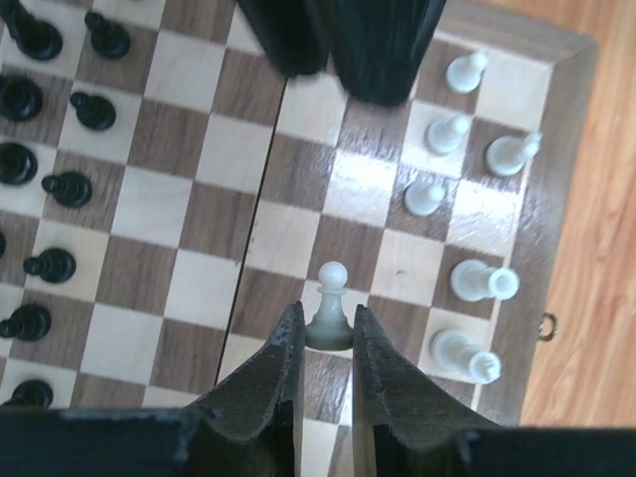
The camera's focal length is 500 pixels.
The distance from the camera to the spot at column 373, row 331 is 12.0 centimetres.
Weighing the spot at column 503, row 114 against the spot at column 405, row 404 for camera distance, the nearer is the spot at column 405, row 404.
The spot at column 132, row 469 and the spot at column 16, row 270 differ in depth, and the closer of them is the spot at column 132, row 469.
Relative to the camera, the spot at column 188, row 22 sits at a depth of 22.6 centimetres.
